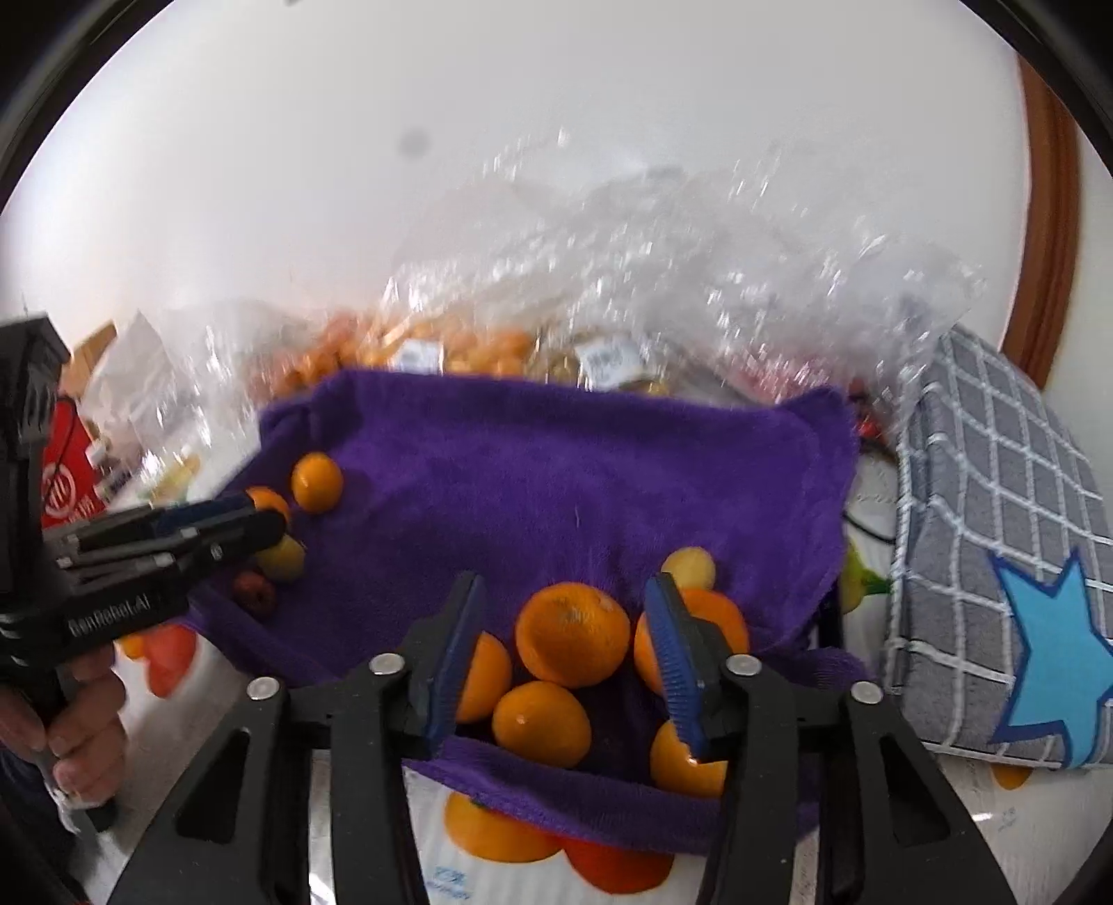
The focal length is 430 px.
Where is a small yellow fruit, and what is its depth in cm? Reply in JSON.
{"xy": [688, 568], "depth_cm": 16.7}
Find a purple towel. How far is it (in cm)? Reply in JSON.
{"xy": [556, 453], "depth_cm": 25.7}
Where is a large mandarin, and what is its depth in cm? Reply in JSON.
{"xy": [571, 643], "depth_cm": 13.5}
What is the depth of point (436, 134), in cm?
29.6
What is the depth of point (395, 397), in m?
0.288
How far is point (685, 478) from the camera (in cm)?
23.4
